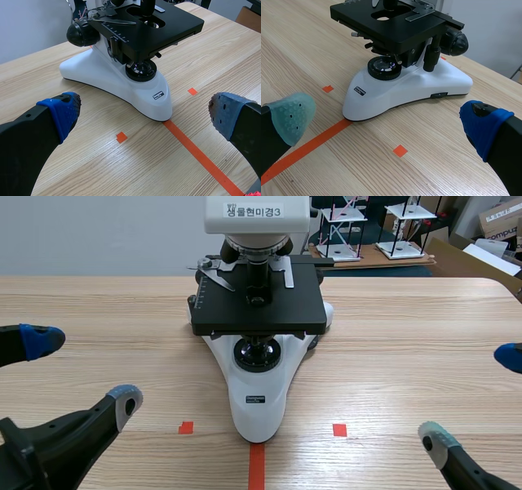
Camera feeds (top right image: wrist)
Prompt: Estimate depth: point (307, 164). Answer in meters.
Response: ~0.305 meters.

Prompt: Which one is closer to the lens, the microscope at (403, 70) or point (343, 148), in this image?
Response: Point (343, 148).

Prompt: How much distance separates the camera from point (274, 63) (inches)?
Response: ~18.9 inches.

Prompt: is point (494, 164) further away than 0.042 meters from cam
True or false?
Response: True.

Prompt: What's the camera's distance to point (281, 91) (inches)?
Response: ~16.3 inches.

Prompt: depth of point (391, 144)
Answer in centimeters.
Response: ~34.4 centimeters.

